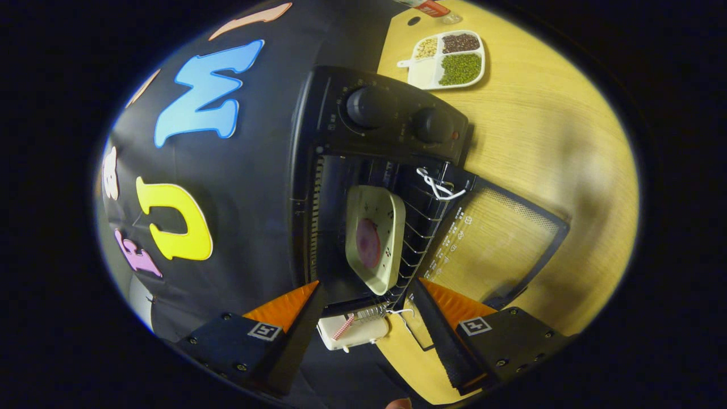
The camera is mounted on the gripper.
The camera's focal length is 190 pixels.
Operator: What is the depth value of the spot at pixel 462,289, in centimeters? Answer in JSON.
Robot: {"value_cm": 19.2}
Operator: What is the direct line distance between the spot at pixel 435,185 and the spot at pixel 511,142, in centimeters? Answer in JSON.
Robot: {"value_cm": 10.7}
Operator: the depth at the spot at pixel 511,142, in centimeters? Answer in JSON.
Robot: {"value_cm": 13.2}
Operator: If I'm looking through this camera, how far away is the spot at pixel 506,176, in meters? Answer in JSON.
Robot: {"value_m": 0.146}
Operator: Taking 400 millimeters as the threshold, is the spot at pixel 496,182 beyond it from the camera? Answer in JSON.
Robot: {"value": false}
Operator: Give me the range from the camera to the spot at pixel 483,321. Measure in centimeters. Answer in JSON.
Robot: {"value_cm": 6.1}
